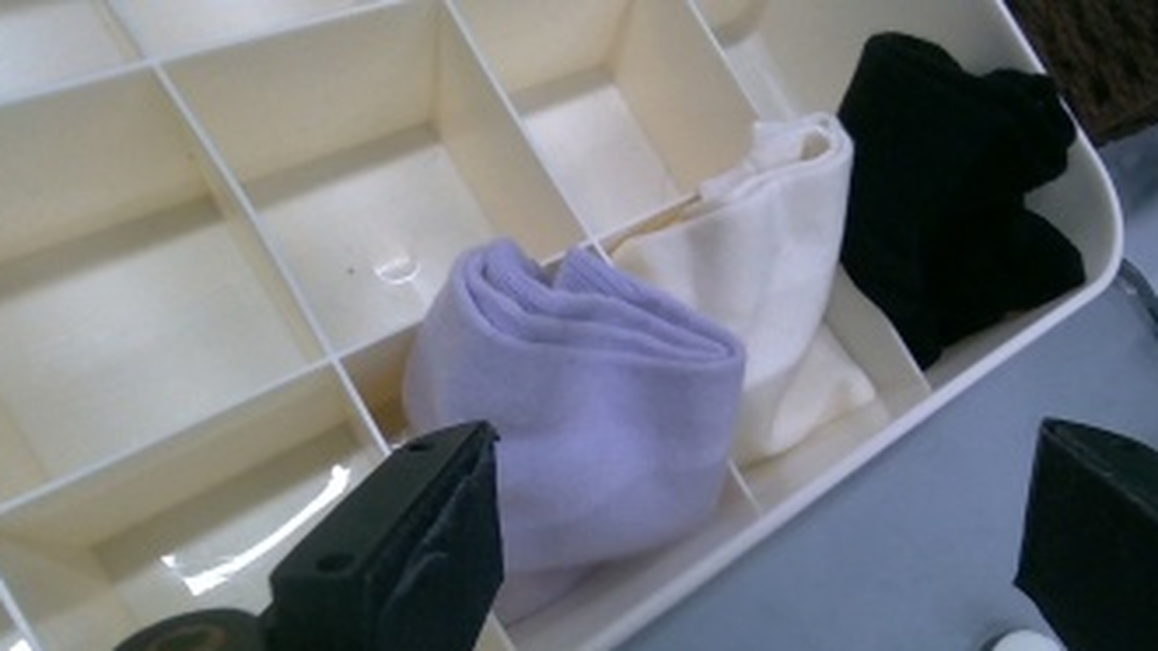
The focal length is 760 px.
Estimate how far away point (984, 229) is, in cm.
19.3
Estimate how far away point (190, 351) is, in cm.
17.1
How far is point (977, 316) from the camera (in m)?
0.193
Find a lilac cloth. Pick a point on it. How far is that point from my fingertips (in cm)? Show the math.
Where the fingertips would meet: pixel (754, 470), depth ≈ 11.4 cm
Lilac cloth: pixel (599, 372), depth ≈ 14.5 cm
Forward = object depth − fingertip depth = 14.5 − 11.4 = 3.1 cm
Right of the fingertips ≈ -2.7 cm
Down from the fingertips ≈ -1.6 cm
Straight-line distance = √(forward² + right² + down²) = √(3.1² + (-2.7)² + (-1.6)²) = 4.4 cm
